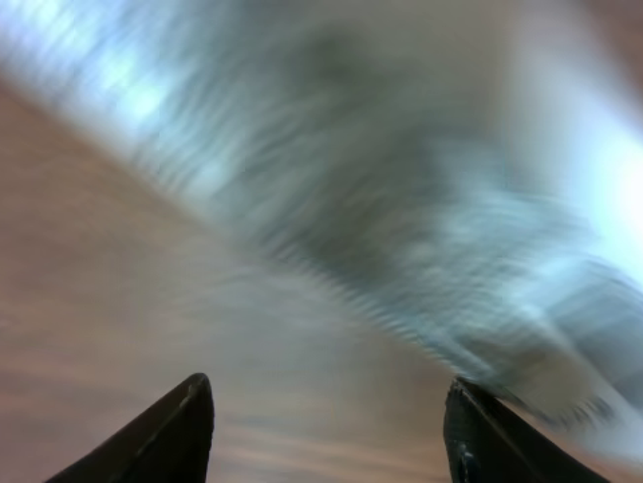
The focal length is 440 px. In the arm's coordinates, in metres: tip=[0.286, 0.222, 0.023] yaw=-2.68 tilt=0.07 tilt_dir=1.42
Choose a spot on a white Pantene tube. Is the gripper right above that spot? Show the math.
White Pantene tube: at (413, 141)
Where the gripper would land: (331, 312)
Gap right in the image ~ 0.019 m
Gap up in the image ~ 0.049 m
Image right, in the arm's axes = (cos(yaw), sin(yaw)) = (cos(-2.68), sin(-2.68)) = (-0.895, -0.445)
Image up, in the arm's axes = (-sin(yaw), cos(yaw)) = (0.445, -0.895)
Move = gap right * image right + gap up * image up = 0.019 * (-0.895, -0.445) + 0.049 * (0.445, -0.895) = (0.005, -0.052) m
Target = tip + move = (0.286, 0.222) + (0.005, -0.052) = (0.291, 0.170) m
Length of the move = sqrt(0.005**2 + (-0.052)**2) = 0.052 m
Lined up (within 0.02 m)? 0.052 >= 0.02, so no
